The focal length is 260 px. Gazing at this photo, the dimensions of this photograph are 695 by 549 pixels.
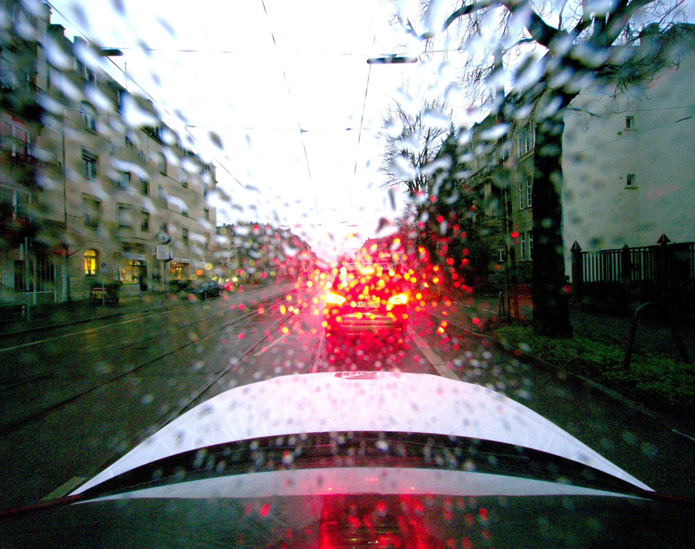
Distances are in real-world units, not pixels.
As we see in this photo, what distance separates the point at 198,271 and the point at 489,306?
35.2m

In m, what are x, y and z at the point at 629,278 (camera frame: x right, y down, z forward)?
(9.68, 0.19, 9.08)

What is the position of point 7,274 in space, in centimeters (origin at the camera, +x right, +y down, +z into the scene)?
(-1828, 8, 1377)

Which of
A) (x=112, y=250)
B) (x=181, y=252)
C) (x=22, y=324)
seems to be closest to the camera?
(x=22, y=324)

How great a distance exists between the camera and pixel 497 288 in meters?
16.0

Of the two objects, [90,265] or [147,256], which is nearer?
[90,265]

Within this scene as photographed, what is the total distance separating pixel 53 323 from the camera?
9.88m

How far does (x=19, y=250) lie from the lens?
1390cm

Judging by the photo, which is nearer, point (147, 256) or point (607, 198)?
point (607, 198)

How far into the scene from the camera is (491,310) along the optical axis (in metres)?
9.89

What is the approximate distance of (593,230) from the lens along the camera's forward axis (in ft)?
56.4

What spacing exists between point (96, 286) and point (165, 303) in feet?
12.1

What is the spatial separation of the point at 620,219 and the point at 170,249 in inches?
1265

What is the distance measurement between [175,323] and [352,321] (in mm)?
7056

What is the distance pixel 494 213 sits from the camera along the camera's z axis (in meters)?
24.4

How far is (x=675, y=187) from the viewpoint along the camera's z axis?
15596mm

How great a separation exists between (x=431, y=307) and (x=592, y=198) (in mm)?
14792

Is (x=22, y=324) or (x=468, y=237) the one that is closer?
(x=22, y=324)

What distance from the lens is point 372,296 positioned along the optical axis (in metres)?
5.30

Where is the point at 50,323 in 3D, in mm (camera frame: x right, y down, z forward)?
(-11569, 1901, 9974)

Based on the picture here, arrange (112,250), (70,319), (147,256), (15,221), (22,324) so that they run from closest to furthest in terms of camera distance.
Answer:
1. (22,324)
2. (70,319)
3. (15,221)
4. (112,250)
5. (147,256)

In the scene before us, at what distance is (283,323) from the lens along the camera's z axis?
8290 mm

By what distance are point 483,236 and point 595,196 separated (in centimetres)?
717
